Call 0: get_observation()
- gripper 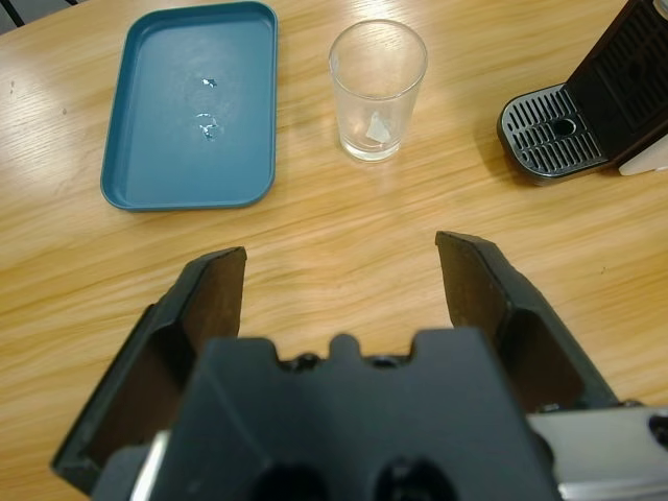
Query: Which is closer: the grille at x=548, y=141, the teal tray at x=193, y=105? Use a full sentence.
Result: Of the grille at x=548, y=141 and the teal tray at x=193, y=105, the camera is closer to the grille.
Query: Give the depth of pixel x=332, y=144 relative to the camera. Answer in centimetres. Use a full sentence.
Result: The depth of pixel x=332, y=144 is 30.6 centimetres.
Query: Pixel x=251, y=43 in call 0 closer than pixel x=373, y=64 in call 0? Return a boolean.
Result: False
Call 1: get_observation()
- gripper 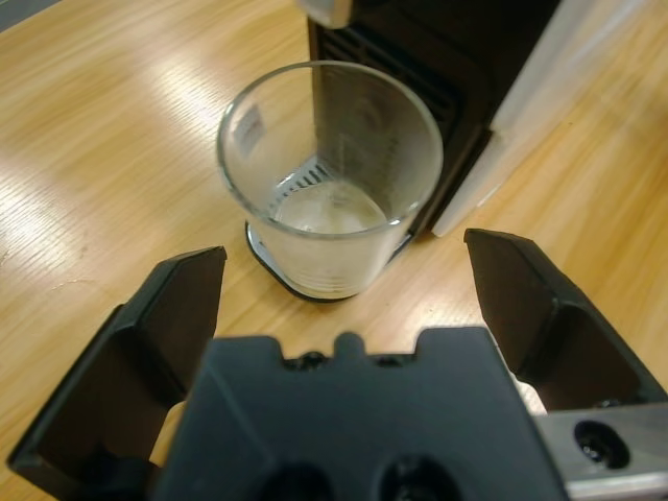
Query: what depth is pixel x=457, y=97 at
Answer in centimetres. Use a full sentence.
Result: The photo places pixel x=457, y=97 at a depth of 10.3 centimetres.
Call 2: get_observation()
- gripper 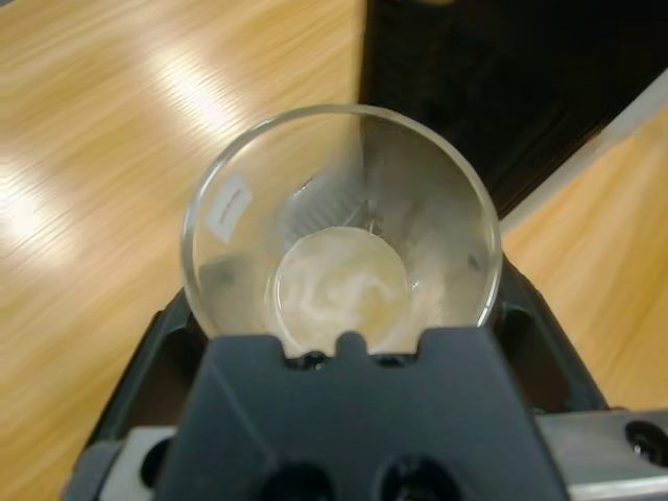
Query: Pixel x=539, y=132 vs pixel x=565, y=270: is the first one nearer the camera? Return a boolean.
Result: True
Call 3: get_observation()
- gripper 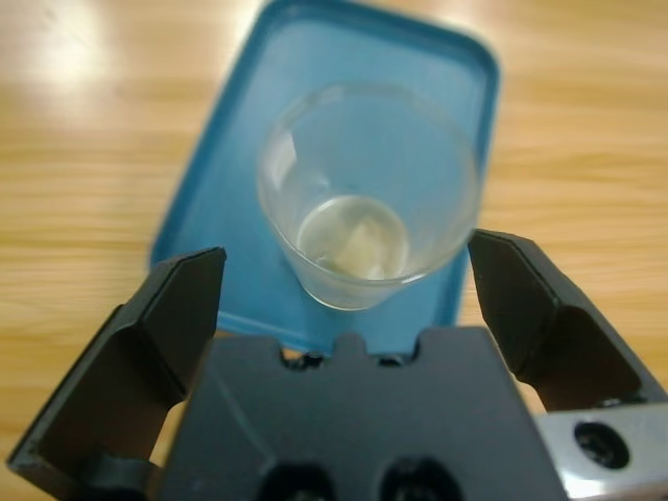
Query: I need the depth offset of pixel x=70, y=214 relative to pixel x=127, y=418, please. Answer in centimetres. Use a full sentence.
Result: From the viewpoint, pixel x=70, y=214 is farther than pixel x=127, y=418 by approximately 10.5 centimetres.
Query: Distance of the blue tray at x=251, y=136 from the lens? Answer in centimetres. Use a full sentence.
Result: The distance from the camera to the blue tray at x=251, y=136 comes out to 19.4 centimetres.
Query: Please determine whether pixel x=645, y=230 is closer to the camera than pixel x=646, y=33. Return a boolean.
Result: True
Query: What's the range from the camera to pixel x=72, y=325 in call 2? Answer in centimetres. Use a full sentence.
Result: Pixel x=72, y=325 in call 2 lies at roughly 16.0 centimetres from the camera.
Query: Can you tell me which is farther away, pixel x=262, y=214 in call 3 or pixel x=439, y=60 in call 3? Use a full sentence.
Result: As for pixel x=262, y=214 in call 3 and pixel x=439, y=60 in call 3, the farther away is pixel x=439, y=60 in call 3.
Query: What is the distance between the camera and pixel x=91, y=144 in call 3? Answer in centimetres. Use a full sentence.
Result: Pixel x=91, y=144 in call 3 appears at a camera distance of 18.6 centimetres.
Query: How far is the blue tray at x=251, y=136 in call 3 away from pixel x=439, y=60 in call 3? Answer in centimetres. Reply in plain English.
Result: Straight-line distance, the blue tray at x=251, y=136 in call 3 to pixel x=439, y=60 in call 3: 14.3 centimetres.
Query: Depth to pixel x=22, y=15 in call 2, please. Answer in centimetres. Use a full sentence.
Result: In camera coordinates, pixel x=22, y=15 in call 2 has a depth of 23.6 centimetres.
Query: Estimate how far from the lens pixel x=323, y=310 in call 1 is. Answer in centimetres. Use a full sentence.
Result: The z-distance from the camera to pixel x=323, y=310 in call 1 is 19.1 centimetres.
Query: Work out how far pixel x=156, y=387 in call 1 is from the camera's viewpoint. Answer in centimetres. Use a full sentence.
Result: The photo places pixel x=156, y=387 in call 1 at a depth of 8.0 centimetres.
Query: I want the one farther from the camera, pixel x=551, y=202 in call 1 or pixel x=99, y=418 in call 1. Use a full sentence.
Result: Comparing how far pixel x=551, y=202 in call 1 and pixel x=99, y=418 in call 1 are from the camera, the farther is pixel x=551, y=202 in call 1.
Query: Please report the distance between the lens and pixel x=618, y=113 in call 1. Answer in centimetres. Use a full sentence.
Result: Seen from the camera, pixel x=618, y=113 in call 1 lies at a depth of 26.5 centimetres.
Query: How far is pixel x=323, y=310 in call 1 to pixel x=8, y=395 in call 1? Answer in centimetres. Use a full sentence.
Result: The distance from pixel x=323, y=310 in call 1 to pixel x=8, y=395 in call 1 is 18.0 centimetres.
